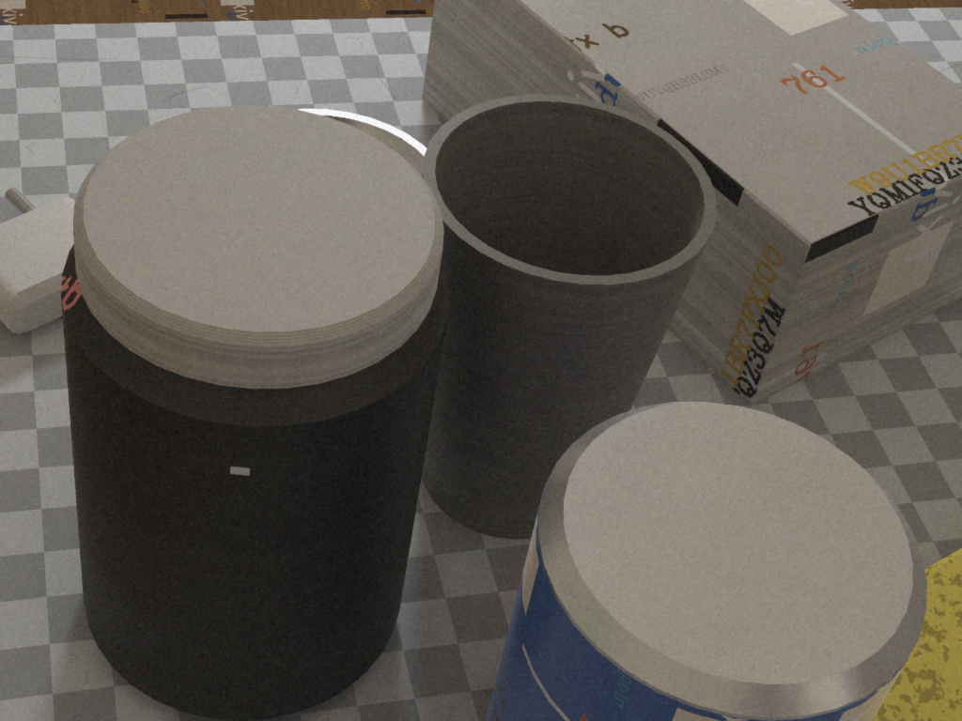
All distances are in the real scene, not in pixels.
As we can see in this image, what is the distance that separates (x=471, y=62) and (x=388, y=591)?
22.2 centimetres

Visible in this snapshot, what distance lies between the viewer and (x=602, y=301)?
0.351m

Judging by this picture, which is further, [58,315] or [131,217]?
[58,315]

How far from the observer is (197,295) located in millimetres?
291

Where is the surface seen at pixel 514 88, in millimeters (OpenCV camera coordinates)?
(11, -88, 513)

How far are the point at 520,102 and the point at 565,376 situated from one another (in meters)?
0.071

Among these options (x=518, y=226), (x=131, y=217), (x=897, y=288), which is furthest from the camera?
(x=897, y=288)

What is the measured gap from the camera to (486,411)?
1.270 ft

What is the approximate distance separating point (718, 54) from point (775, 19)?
0.106 feet

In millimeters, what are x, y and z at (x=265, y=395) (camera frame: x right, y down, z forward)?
(-41, 7, 298)

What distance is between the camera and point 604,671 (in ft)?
0.910

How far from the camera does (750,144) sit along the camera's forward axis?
45.7 centimetres

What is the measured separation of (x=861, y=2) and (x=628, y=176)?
6.325ft

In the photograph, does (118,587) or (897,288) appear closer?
(118,587)

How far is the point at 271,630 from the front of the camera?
34.5 centimetres

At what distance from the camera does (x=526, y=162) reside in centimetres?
40.3

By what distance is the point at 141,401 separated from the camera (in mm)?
299
